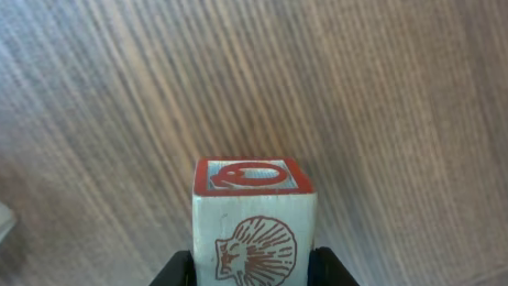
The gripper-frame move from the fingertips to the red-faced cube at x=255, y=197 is 0 in to the right, 1 in up and 0 in forward.
